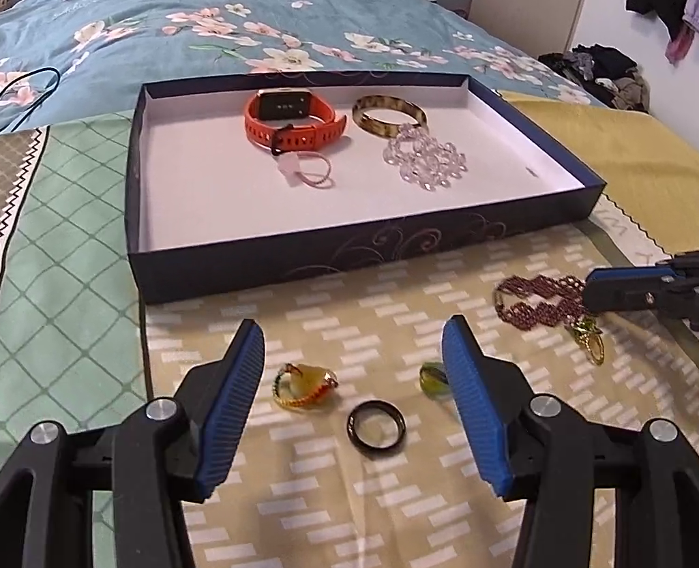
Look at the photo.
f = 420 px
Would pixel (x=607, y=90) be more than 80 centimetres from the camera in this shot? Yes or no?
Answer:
yes
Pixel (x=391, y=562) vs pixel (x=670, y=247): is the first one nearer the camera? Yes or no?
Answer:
yes
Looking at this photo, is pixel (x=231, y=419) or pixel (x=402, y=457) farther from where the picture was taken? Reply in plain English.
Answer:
Pixel (x=402, y=457), by depth.
